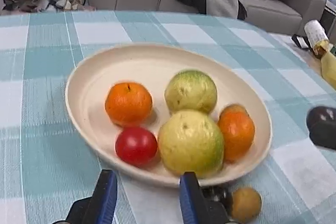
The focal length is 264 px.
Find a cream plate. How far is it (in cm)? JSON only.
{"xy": [114, 64], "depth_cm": 33.6}
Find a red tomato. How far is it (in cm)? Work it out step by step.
Position in the image: (136, 146)
Edge pixels: (114, 147), (157, 146)
Size in the image = √((157 - 114)² + (147 - 146)²) = 43 px
Real size ≈ 3.6 cm
Distance = focal length · real size / size in the image = 264 · 3.6 / 43 = 22.1 cm
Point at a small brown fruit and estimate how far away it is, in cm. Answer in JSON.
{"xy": [246, 205], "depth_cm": 19.7}
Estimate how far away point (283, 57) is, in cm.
52.4
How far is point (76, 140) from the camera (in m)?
0.249
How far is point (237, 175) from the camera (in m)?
0.209
